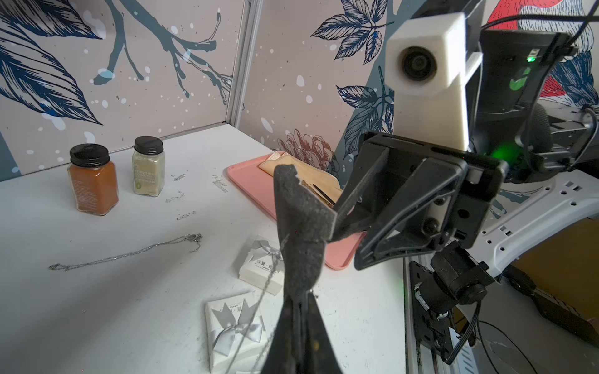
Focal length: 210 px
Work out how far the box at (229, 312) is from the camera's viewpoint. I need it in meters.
about 0.296 m
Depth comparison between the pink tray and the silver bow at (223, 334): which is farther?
the pink tray
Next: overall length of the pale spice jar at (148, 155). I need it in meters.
about 0.110 m
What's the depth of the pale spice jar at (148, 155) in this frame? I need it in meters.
about 0.373 m
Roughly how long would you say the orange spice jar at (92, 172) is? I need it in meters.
about 0.112 m
